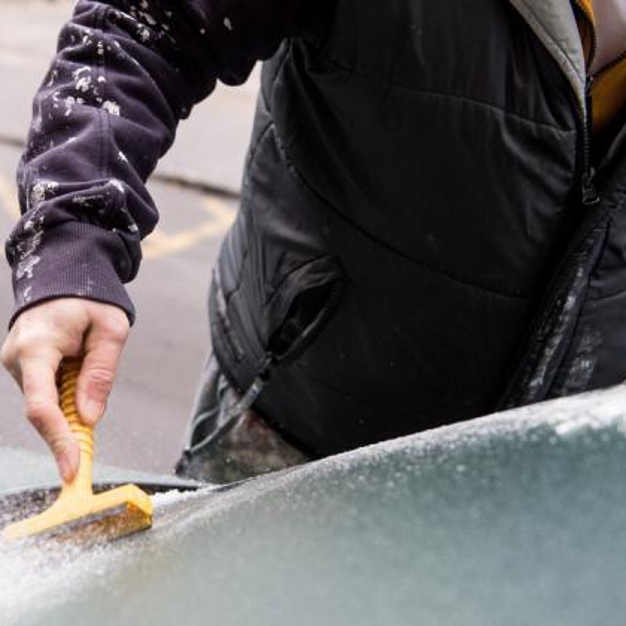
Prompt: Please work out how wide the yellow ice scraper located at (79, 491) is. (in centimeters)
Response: ~11.1 centimeters

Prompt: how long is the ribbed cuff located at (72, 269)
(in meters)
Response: ~0.095 meters

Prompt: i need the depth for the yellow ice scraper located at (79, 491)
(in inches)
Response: ~50.2 inches

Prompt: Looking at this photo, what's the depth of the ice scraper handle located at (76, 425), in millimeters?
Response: ~1296 millimeters

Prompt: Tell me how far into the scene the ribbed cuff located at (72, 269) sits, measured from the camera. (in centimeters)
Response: ~131.3 centimeters

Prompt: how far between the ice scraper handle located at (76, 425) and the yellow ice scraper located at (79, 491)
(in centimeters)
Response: ~5.5 centimeters

